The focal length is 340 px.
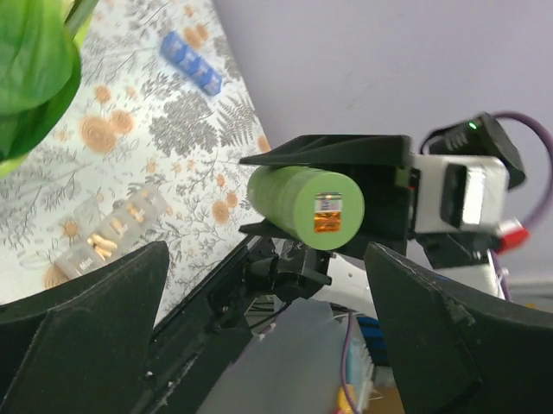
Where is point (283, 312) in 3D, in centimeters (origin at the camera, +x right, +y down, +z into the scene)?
(2.7, 19.8, 65.4)

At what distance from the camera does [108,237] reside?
1.221ft

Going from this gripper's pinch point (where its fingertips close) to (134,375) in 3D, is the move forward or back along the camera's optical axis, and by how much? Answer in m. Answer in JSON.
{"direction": "back", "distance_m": 0.035}

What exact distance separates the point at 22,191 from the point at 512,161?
43.8 cm

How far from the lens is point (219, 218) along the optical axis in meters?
0.55

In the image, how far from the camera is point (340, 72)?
2.106 ft

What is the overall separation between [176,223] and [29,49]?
27.8 cm

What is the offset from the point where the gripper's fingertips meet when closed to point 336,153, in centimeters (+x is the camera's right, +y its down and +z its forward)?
(5.1, -5.9, 10.1)

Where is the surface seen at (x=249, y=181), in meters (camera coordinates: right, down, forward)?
(-0.017, -0.024, 0.280)

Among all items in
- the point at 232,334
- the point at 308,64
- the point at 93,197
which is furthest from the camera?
the point at 308,64

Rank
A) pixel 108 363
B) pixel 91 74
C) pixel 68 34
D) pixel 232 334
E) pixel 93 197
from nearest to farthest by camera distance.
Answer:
pixel 108 363, pixel 68 34, pixel 93 197, pixel 91 74, pixel 232 334

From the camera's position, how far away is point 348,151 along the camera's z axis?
248 millimetres

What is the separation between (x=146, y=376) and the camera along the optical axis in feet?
1.29

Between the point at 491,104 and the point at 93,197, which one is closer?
the point at 93,197

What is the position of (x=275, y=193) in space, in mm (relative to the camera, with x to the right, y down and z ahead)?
(4, -11, 230)

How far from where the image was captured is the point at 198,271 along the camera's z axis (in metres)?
0.49

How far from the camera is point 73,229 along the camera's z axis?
0.36 metres

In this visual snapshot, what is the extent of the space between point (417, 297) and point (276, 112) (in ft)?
2.20

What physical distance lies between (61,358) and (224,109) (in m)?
0.58

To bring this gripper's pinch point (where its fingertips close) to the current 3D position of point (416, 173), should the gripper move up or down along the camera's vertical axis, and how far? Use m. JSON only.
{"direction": "up", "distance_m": 0.045}

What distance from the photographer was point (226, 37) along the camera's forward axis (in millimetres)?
693

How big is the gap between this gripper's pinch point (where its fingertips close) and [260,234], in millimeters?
117

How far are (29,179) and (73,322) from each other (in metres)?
0.32

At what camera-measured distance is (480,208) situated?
20.5 centimetres

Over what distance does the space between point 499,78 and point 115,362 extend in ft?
2.17

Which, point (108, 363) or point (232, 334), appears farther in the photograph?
point (232, 334)
